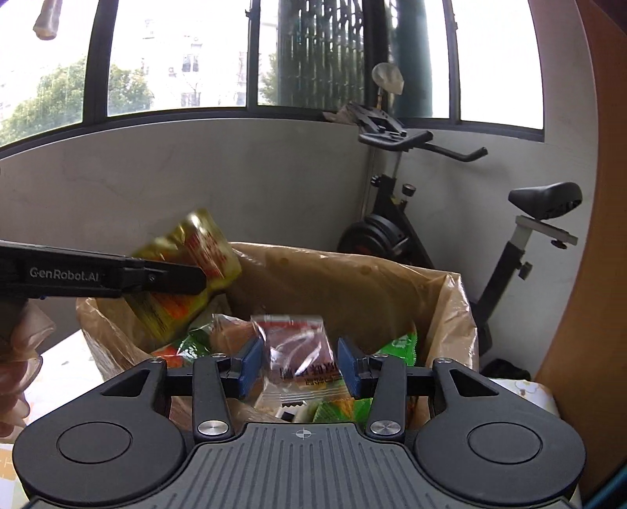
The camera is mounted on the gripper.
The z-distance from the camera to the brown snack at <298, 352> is 14.6 cm.
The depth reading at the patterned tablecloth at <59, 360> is 40.9 cm.
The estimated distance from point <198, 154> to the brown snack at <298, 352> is 113.7 cm.
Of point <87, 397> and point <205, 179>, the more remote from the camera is point <205, 179>.
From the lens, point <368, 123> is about 99.5 cm away.
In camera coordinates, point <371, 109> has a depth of 110.3 cm.
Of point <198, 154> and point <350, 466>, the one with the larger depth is point <198, 154>.
